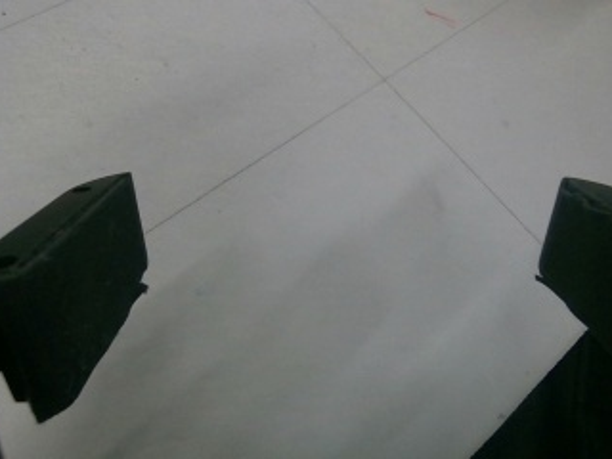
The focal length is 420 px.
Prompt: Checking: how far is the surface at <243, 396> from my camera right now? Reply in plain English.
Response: From the viewpoint of this photo, the surface at <243, 396> is 112 mm away.

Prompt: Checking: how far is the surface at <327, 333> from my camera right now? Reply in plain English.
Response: From the viewpoint of this photo, the surface at <327, 333> is 120 mm away.

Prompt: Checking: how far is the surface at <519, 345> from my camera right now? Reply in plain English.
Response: From the viewpoint of this photo, the surface at <519, 345> is 124 mm away.

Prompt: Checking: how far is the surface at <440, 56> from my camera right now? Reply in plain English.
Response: From the viewpoint of this photo, the surface at <440, 56> is 161 mm away.

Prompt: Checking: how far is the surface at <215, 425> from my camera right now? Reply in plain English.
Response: From the viewpoint of this photo, the surface at <215, 425> is 109 mm away.

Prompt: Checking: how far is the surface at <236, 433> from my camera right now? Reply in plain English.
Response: From the viewpoint of this photo, the surface at <236, 433> is 109 mm away.

